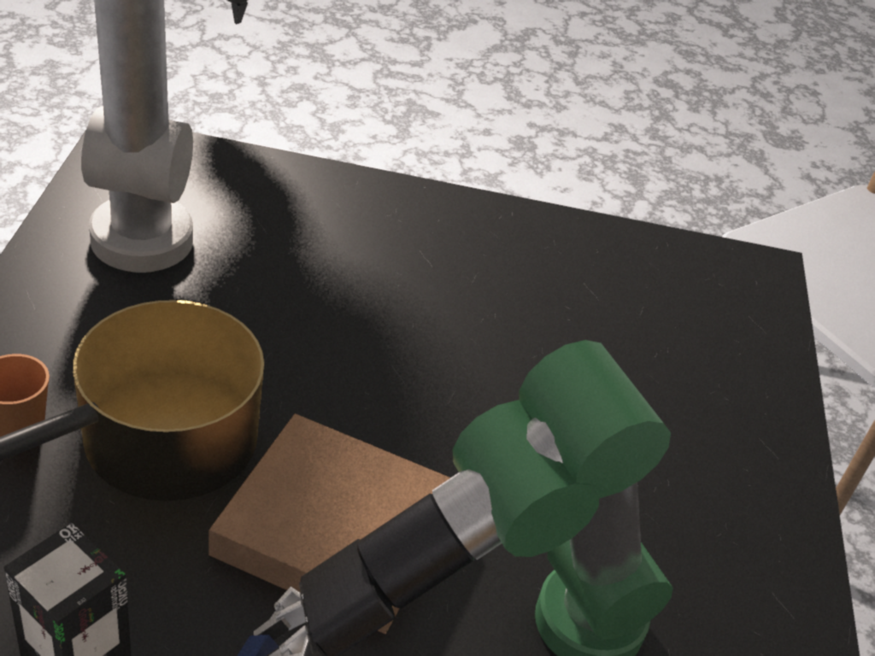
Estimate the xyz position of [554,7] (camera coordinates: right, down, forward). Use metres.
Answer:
(0.356, -0.972, 3.565)

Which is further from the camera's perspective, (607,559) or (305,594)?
(607,559)

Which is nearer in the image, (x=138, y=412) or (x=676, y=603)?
(x=676, y=603)

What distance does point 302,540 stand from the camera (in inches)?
47.43

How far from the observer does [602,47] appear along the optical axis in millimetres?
3420

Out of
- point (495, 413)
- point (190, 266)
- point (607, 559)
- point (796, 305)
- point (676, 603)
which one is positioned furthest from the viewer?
point (796, 305)

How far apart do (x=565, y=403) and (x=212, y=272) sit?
750mm

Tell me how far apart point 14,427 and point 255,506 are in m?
0.284

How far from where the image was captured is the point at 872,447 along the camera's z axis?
1.871 meters

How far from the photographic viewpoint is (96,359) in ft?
4.315

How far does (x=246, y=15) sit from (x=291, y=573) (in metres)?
2.396

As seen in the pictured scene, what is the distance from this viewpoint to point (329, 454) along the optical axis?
1.293 metres

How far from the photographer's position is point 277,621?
996 millimetres

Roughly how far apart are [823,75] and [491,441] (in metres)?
2.876

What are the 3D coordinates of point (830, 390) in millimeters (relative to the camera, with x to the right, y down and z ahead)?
(820, 131, 2458)

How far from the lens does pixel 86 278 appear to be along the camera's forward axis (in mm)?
1514

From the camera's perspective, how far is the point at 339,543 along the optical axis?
1.208 m
